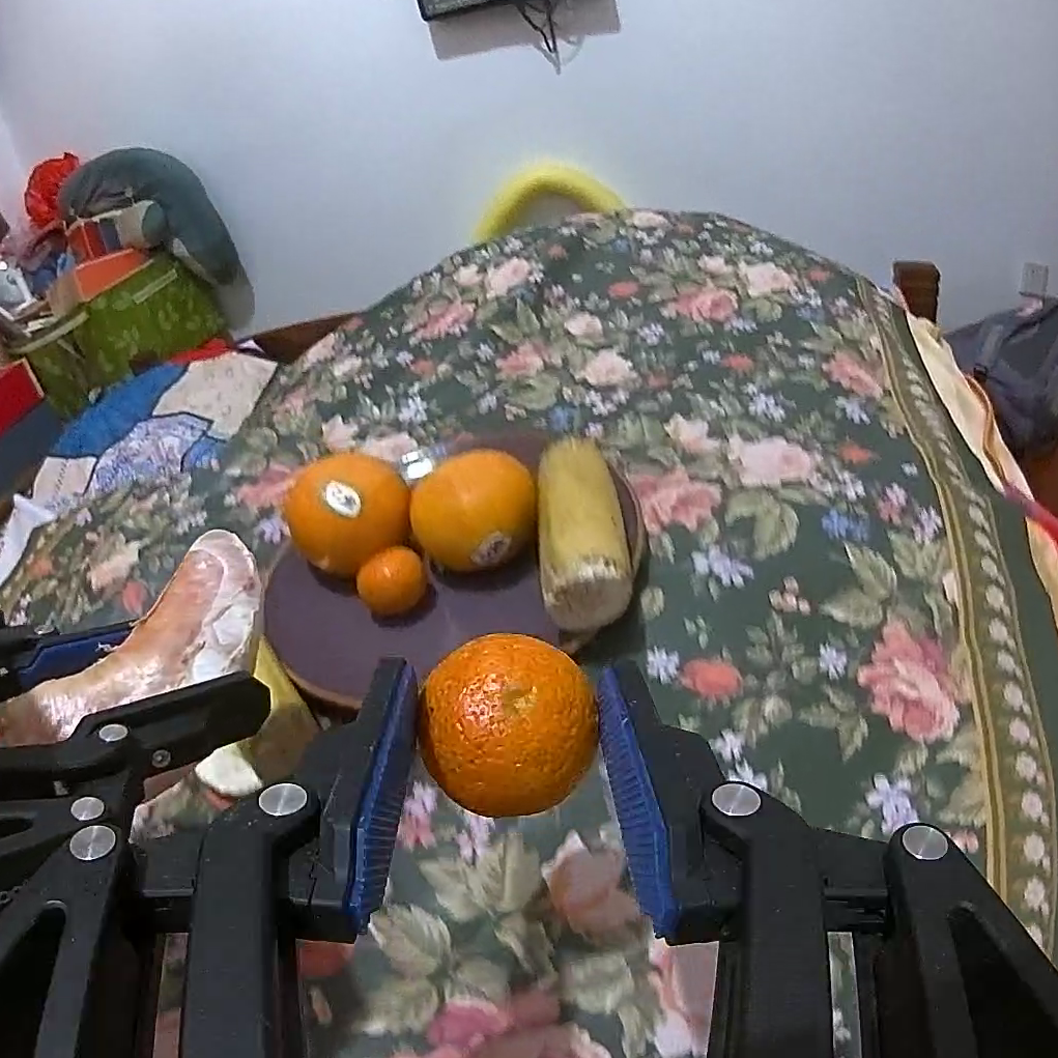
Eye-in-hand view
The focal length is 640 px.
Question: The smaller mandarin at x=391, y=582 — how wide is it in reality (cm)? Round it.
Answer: 3 centimetres

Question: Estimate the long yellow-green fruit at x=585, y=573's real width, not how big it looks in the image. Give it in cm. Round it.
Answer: 3 centimetres

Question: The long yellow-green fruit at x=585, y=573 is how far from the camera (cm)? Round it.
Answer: 23 centimetres

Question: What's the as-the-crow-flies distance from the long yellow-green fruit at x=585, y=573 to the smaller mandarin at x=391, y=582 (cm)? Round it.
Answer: 10 centimetres

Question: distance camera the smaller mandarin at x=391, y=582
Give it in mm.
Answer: 291 millimetres

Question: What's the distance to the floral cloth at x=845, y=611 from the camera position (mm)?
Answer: 256 millimetres

